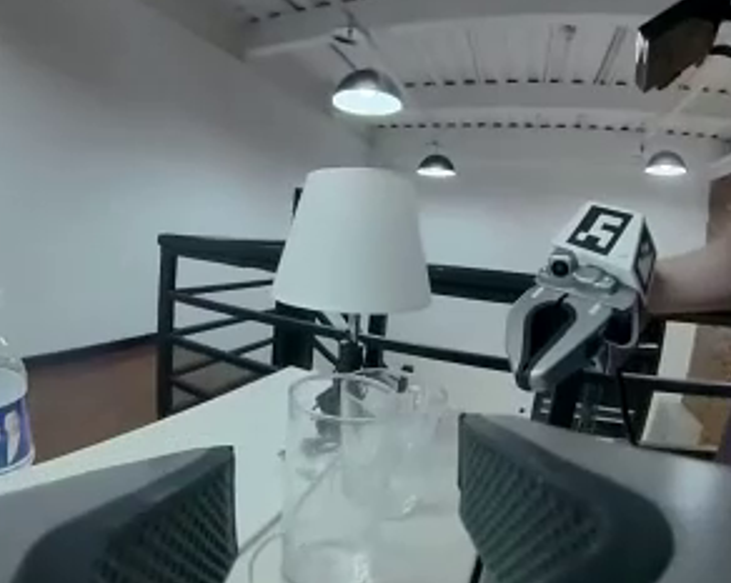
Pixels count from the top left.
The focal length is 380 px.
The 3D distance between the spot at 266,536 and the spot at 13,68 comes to 2.65m.
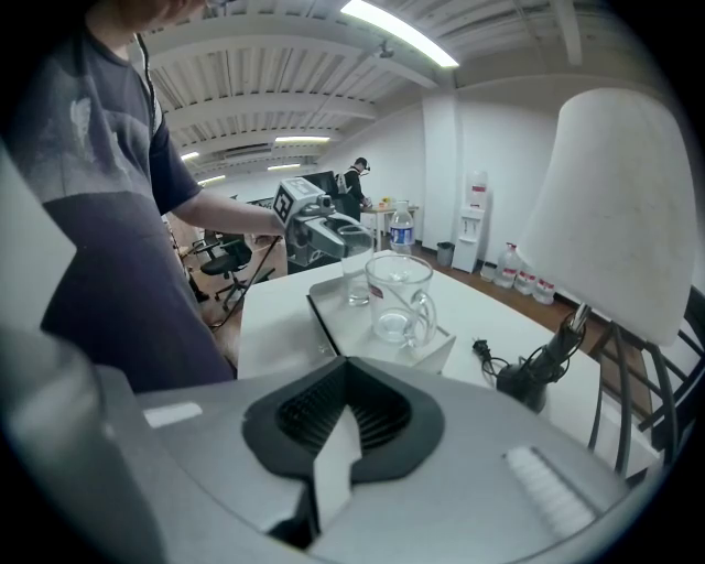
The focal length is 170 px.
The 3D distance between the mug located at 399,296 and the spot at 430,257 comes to 2.74m.
